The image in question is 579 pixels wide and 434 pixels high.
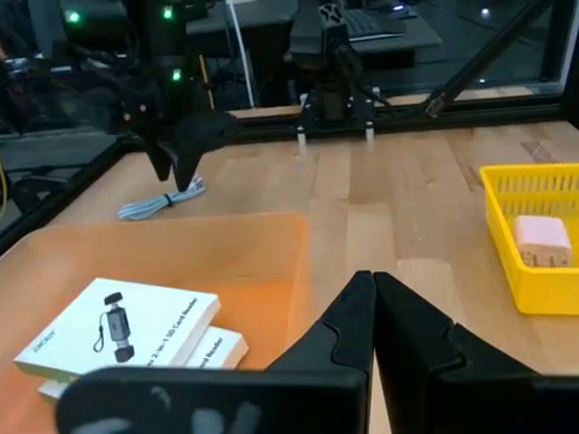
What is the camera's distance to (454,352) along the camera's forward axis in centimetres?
6.0

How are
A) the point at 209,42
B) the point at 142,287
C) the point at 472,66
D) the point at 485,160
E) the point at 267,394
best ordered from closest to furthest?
the point at 267,394 < the point at 142,287 < the point at 485,160 < the point at 472,66 < the point at 209,42

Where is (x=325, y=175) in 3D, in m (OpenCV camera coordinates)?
(0.049, -0.055, 0.520)

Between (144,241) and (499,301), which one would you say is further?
(144,241)

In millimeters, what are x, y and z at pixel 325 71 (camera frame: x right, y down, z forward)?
(53, -212, 568)

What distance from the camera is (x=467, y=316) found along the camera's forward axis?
0.948 feet

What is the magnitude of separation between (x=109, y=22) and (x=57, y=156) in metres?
3.276

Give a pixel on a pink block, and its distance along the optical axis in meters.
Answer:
(541, 239), 0.304 meters

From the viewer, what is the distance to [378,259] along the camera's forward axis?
36.2 centimetres

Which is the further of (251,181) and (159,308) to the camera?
(251,181)

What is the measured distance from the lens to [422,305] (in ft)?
0.260

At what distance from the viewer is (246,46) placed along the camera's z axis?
0.889m

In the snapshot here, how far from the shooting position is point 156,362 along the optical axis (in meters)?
0.260

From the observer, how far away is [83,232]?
36.9 centimetres

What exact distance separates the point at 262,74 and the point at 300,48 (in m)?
0.399

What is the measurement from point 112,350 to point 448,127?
1.749 ft

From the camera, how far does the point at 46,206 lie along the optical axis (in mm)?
527

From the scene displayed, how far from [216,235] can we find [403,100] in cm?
47.3
